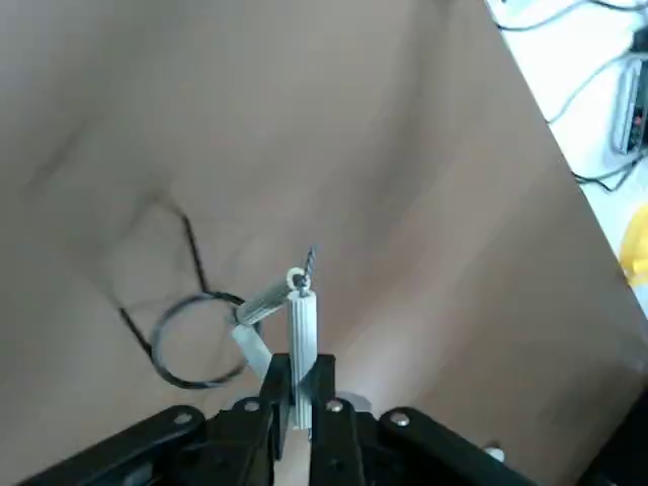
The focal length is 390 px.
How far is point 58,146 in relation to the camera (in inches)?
12.53

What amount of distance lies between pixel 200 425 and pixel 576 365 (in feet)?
3.15

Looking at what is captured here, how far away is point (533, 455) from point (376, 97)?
88.7 cm

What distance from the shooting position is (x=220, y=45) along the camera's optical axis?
34.8 cm

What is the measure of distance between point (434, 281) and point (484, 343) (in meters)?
0.19

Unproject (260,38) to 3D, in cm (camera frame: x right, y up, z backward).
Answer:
(-6.0, 19.4, -36.2)

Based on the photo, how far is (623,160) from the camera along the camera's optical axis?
0.69 m

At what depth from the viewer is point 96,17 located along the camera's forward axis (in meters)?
0.30

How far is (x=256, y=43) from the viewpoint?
14.22 inches

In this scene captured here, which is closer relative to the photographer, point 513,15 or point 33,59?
point 33,59

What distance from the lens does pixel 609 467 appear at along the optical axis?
1.02m

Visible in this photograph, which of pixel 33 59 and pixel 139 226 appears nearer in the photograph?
pixel 33 59

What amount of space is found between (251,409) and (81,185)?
31.0cm

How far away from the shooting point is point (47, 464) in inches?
15.59

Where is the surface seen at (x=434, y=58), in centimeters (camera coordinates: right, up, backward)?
(12.6, 22.0, -45.1)

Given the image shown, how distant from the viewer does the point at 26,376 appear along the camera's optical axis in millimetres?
362

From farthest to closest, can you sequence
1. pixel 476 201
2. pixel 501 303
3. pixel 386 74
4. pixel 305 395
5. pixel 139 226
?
pixel 501 303, pixel 476 201, pixel 386 74, pixel 139 226, pixel 305 395

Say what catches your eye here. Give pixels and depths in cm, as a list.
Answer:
- clay triangle (302, 354): 14.3 cm
